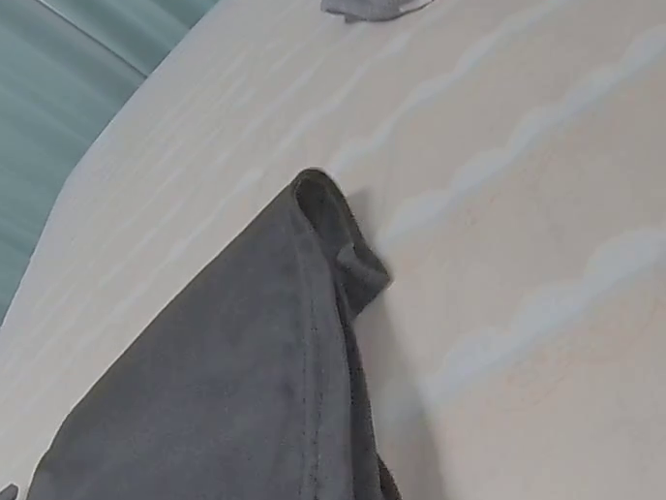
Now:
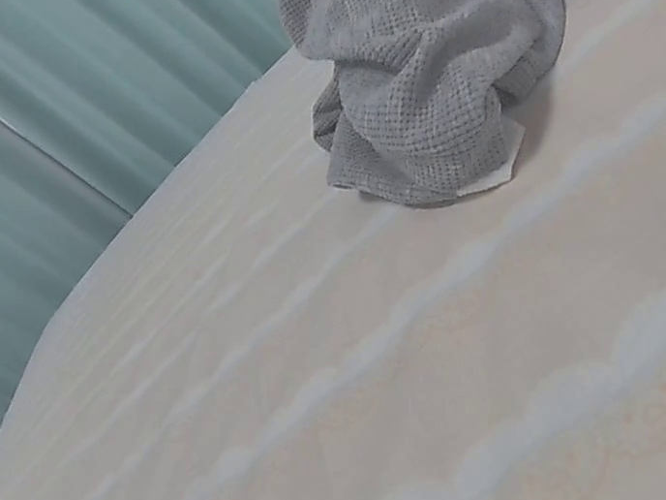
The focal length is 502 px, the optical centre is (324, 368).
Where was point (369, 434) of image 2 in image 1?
[332, 132]
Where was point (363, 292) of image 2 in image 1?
[338, 71]
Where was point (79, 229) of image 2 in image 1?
[96, 90]
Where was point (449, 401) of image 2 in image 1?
[375, 106]
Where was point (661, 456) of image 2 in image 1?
[463, 99]
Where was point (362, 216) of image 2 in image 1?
[345, 31]
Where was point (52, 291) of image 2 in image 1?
[72, 151]
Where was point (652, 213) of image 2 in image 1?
[492, 6]
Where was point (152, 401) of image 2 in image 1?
[188, 174]
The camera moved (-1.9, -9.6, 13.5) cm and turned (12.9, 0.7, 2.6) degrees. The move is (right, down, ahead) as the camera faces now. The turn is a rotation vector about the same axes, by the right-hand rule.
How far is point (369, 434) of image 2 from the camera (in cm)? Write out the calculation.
In image 1: (332, 132)
Lens distortion: too large to triangulate
Depth ≈ 17.3 cm
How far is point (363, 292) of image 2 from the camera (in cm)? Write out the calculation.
In image 1: (338, 71)
Lens distortion: too large to triangulate
Depth ≈ 22.2 cm
